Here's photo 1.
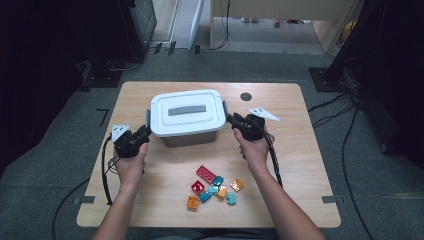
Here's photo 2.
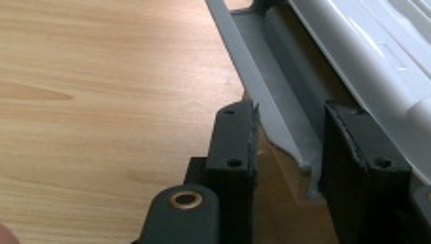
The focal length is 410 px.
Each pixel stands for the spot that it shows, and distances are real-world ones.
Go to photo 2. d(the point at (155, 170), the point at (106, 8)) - 16.0 centimeters
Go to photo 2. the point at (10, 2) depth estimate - 29.5 centimeters
